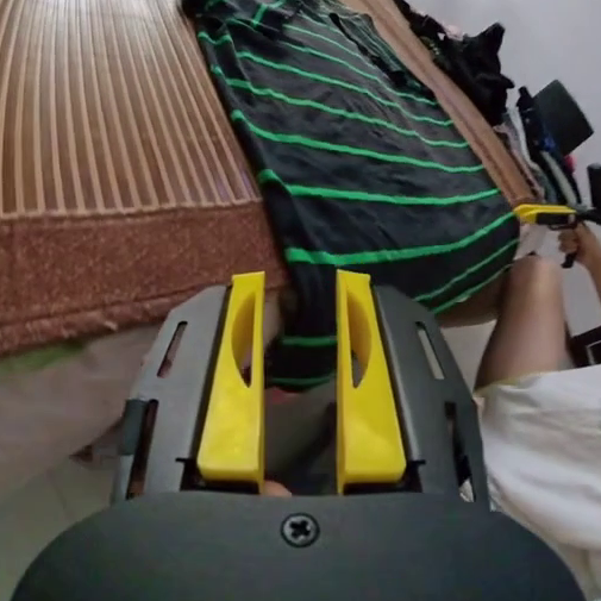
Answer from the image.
Q1. How far off is the spot at column 39, row 299 from whoever took this picture (cm)?
A1. 15.7 centimeters

Q2. How far off is the spot at column 179, row 20 from whoever took this picture (cm)?
A2. 33.1 centimeters

Q3. How far off is the spot at column 180, row 548 from whoever took this picture (cm)?
A3. 4.6 centimeters

